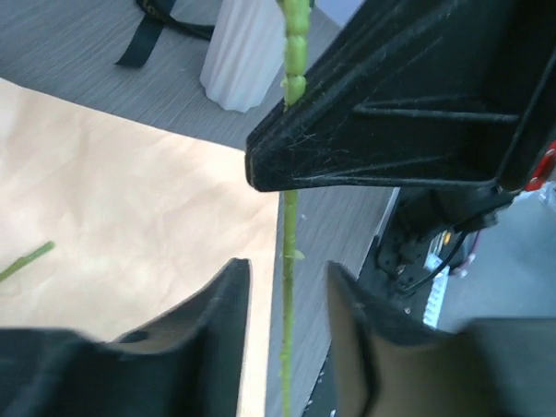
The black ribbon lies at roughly seventeen inches from the camera.
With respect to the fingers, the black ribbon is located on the left.
